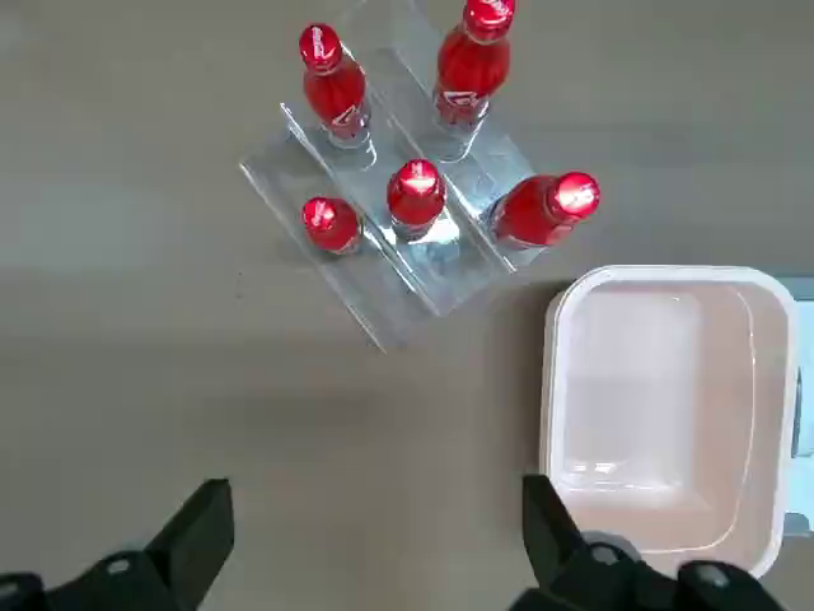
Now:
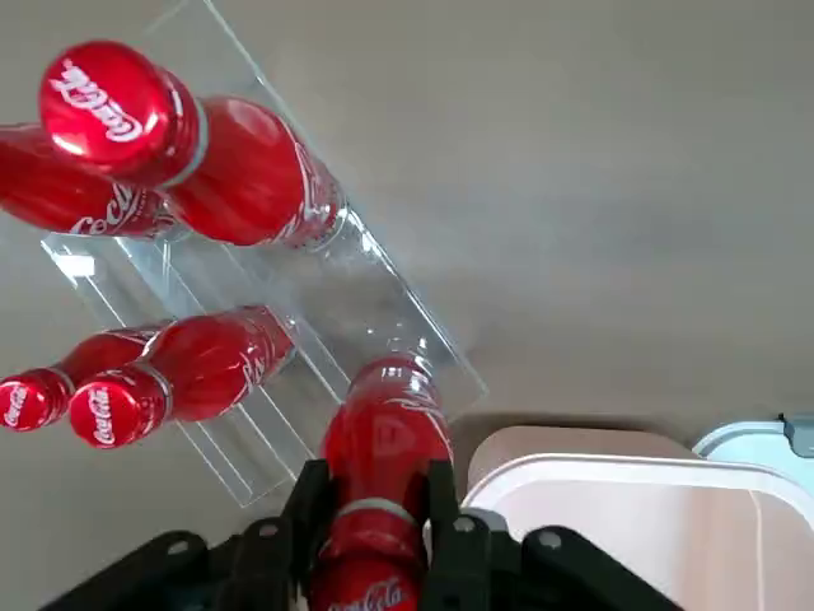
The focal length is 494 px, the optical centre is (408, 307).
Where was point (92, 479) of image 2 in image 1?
[268, 340]
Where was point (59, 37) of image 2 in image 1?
[248, 20]
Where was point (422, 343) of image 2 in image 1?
hidden
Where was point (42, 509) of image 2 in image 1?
[232, 364]
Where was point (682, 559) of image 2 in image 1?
[700, 379]
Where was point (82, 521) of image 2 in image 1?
[261, 372]
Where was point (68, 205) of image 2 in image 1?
[348, 97]
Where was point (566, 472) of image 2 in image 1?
[628, 274]
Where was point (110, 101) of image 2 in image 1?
[497, 1]
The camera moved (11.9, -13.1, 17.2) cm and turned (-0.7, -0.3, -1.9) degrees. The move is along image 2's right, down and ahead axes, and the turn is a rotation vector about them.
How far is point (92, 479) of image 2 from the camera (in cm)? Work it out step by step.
Same point in image 1: (268, 340)
Lens distortion: small
Corrected for the turn = (268, 340) rotated by (0.7, 0.3, 1.9) degrees = (270, 329)
Disparity in x = 270 - 92 = 178 px
Pixels from centre = 270 - 408 = -138 px
Depth = (focal length × move right - pixels from centre × move ahead) / disparity = (494 × 11.9 - (-138) × 17.2) / 178 = (5878.6 - (-2373.6)) / 178 = 8252.2 / 178 = 46.4 cm
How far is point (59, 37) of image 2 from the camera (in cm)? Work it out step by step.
Same point in image 1: (248, 20)
Lens distortion: small
Corrected for the turn = (248, 20) rotated by (0.7, 0.3, 1.9) degrees = (259, 7)
Disparity in x = 259 - 59 = 200 px
Pixels from centre = 259 - 408 = -149 px
Depth = (focal length × move right - pixels from centre × move ahead) / disparity = (494 × 11.9 - (-149) × 17.2) / 200 = (5878.6 - (-2562.8)) / 200 = 8441.4 / 200 = 42.2 cm
